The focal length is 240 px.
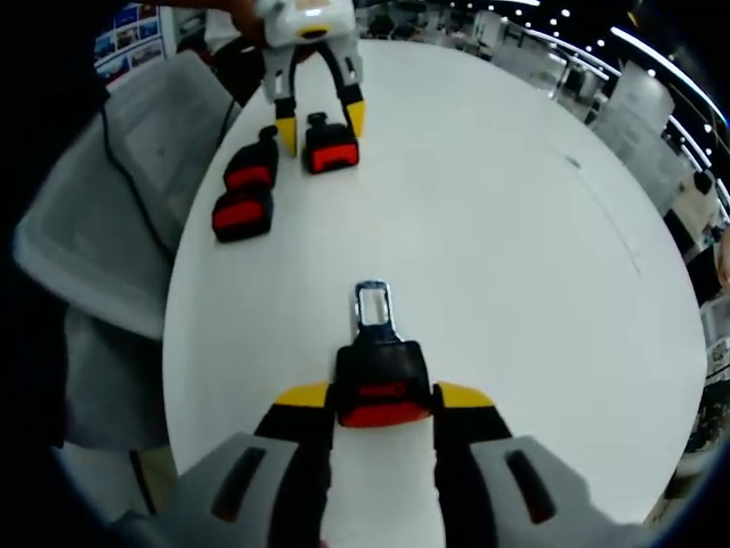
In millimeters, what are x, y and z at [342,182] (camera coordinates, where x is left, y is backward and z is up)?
(29, -216, 93)

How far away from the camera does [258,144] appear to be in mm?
209

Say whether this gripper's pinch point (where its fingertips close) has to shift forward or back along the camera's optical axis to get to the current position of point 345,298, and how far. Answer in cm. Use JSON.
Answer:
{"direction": "forward", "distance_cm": 3.7}

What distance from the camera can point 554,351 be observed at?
0.486 feet

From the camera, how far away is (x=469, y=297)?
0.549 ft

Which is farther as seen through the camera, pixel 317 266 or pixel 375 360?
pixel 317 266

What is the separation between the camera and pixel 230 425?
117mm

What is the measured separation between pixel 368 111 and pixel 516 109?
1.369 ft

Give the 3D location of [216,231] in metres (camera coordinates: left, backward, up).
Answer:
(0.128, -0.164, 0.039)

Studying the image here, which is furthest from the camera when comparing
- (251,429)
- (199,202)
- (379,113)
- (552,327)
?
(379,113)

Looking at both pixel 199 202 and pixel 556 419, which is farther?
pixel 199 202

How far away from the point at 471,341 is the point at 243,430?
0.165m

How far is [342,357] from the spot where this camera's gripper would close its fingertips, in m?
0.028

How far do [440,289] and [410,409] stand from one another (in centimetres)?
8.9

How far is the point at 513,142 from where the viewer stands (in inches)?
11.76

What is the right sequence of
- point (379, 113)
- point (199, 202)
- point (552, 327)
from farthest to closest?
point (379, 113) > point (199, 202) > point (552, 327)

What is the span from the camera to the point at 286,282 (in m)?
0.166

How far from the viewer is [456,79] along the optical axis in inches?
18.79

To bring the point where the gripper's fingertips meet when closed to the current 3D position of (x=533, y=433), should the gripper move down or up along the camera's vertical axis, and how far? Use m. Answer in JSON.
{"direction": "down", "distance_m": 0.051}

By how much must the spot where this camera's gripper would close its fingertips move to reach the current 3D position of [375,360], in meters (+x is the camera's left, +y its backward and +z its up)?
(0.003, 0.003, 0.019)

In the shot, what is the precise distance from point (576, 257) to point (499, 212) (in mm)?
108

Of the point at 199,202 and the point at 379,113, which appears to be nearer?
the point at 199,202

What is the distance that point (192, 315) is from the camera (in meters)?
0.148

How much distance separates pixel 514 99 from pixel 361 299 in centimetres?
75.0

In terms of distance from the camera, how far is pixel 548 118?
44.2 cm

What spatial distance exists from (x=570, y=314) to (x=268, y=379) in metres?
0.251

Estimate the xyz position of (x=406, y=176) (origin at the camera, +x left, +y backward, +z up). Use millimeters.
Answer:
(-34, -225, 103)
